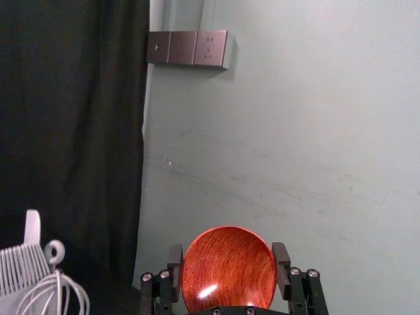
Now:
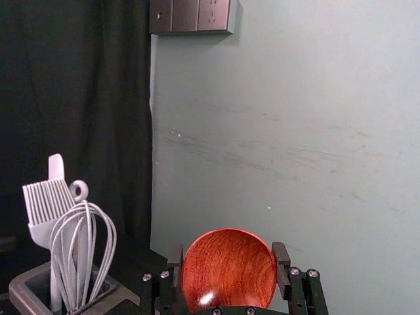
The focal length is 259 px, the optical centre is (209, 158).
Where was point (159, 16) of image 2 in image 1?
[156, 47]
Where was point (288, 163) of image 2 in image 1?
[277, 199]
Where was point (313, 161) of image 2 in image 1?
[301, 199]
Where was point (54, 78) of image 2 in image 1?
[47, 102]
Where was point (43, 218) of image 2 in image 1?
[12, 288]
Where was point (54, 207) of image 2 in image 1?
[25, 275]
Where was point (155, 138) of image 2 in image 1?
[146, 163]
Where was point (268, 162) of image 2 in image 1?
[257, 197]
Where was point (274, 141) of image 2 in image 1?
[264, 177]
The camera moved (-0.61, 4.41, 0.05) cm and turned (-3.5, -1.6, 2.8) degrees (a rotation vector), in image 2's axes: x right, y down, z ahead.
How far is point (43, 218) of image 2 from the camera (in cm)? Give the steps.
Same point in image 1: (12, 288)
Lens distortion: small
Without the rotation = (12, 288) rotated by (3.5, 1.6, -2.8) degrees = (34, 275)
Shift in y = 275 - 218 = 57 px
Pixels from centre = 275 - 158 = 117 px
Depth = (focal length × move down - pixels from centre × move ahead) / shift = (259 × 4.41 - 117 × 0.05) / 57 = (1142.19 - 5.85) / 57 = 1136.34 / 57 = 19.9 cm
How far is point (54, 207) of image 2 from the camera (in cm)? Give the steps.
Same point in image 1: (25, 275)
Lens distortion: small
Without the rotation = (25, 275) rotated by (3.5, 1.6, -2.8) degrees = (45, 263)
Shift in y = 263 - 207 = 56 px
Pixels from centre = 263 - 158 = 105 px
Depth = (focal length × move down - pixels from centre × move ahead) / shift = (259 × 4.41 - 105 × 0.05) / 56 = (1142.19 - 5.25) / 56 = 1136.94 / 56 = 20.3 cm
